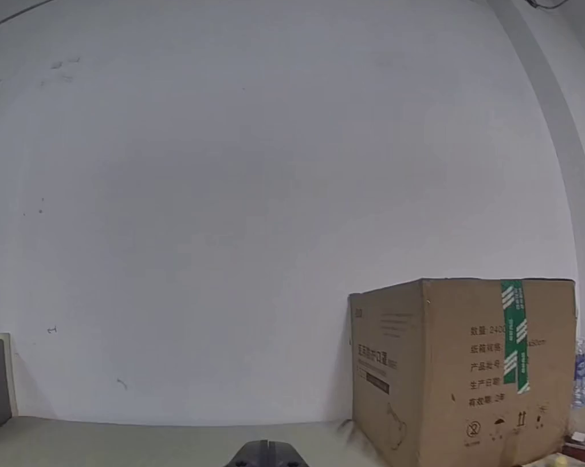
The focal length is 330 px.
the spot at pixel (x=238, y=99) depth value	1.41 meters
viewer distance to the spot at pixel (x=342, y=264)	1.28 meters
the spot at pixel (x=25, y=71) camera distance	1.40 meters
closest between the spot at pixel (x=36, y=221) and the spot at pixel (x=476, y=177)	the spot at pixel (x=36, y=221)
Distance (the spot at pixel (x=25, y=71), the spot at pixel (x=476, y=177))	2.55 meters
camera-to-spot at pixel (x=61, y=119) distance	1.34 meters
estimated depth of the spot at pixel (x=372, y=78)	1.51 meters
